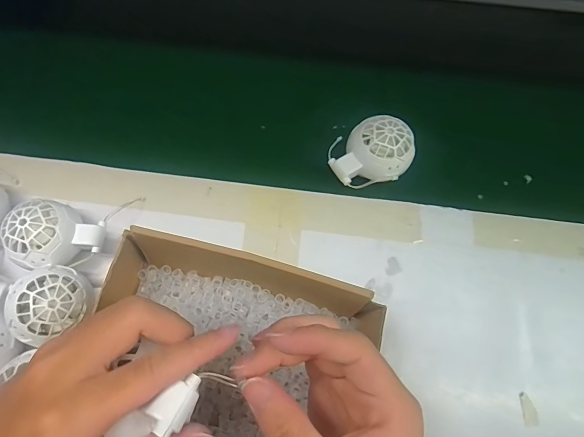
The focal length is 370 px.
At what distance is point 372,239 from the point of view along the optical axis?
1.183ft

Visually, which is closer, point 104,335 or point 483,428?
point 104,335

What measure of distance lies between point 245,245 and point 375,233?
12.5cm

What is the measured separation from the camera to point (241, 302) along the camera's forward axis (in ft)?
1.041

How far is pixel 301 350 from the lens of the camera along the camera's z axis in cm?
17.2

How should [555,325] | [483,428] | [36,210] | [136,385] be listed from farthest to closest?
1. [555,325]
2. [483,428]
3. [36,210]
4. [136,385]

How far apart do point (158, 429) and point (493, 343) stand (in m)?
0.302

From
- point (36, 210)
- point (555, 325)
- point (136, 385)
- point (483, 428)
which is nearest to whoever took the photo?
point (136, 385)

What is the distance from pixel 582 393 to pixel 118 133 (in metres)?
0.638

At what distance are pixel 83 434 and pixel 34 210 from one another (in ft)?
0.685

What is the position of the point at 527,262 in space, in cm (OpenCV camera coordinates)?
(22.0, 4.2, 36.9)

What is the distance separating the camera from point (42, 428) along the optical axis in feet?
0.472

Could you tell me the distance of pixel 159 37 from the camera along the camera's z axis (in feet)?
1.711

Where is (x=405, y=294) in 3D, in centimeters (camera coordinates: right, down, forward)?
(10.2, 7.0, 34.8)

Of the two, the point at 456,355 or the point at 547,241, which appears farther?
the point at 547,241

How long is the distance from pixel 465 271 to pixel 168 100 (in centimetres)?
47.1

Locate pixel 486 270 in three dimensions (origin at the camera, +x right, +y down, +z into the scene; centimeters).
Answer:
(18.0, 4.9, 36.3)

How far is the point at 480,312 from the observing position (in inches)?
13.76

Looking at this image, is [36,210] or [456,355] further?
[456,355]

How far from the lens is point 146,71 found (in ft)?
1.759

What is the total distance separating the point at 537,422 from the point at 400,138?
0.865 feet

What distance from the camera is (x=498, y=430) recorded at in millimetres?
321

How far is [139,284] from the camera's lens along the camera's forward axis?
31.4 centimetres
